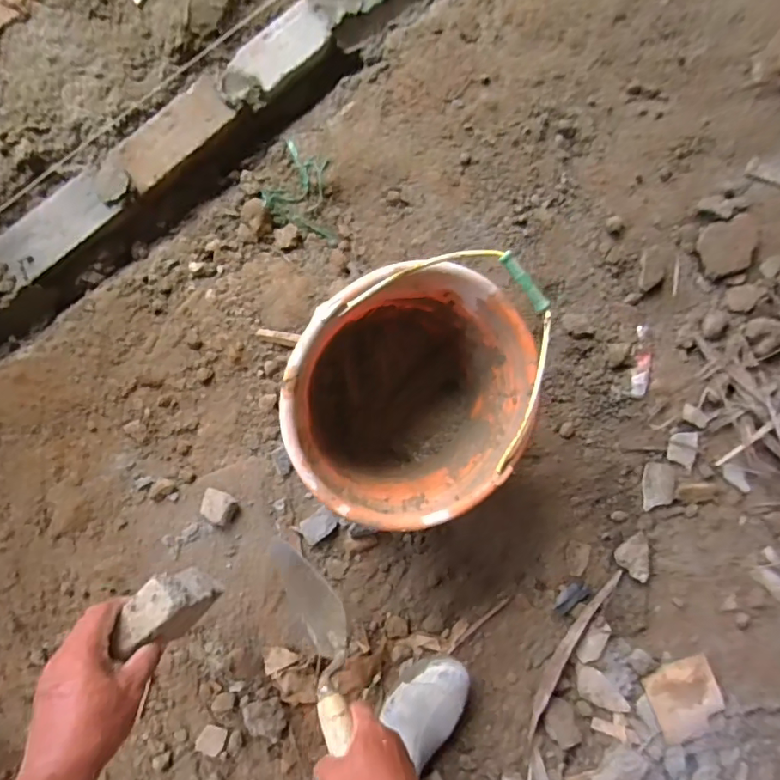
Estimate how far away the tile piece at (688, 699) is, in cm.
81.2
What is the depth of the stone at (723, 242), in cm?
88.5
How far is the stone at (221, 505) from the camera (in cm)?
75.4
